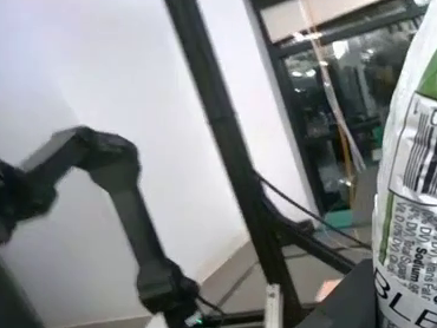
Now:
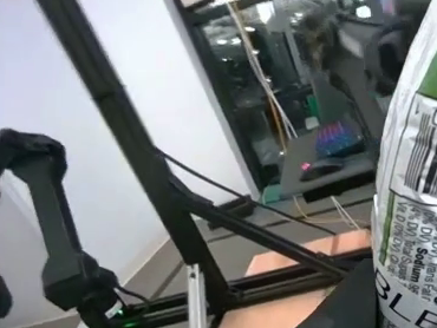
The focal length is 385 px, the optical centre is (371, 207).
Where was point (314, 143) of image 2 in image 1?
hidden
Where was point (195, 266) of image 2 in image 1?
[275, 286]
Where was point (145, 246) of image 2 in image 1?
[211, 258]
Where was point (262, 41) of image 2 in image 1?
[335, 75]
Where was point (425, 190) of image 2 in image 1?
moved
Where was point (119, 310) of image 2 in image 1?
[199, 320]
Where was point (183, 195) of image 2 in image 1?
[272, 215]
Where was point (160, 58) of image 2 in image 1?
[245, 87]
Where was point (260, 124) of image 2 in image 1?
[325, 152]
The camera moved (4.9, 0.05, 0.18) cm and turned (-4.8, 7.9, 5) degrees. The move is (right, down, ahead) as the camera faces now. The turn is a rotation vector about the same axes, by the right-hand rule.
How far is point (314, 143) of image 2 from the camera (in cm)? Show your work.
Match in image 1: hidden, so can't triangulate
Depth ≈ 132.3 cm
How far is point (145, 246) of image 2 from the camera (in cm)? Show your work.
Match in image 1: (211, 258)
Lens distortion: small
Corrected for the turn = (211, 258) rotated by (4.8, -7.9, -5) degrees = (151, 245)
Parallax in x = 151 - 145 = 6 px, too small to triangulate
Depth ≈ 307.6 cm
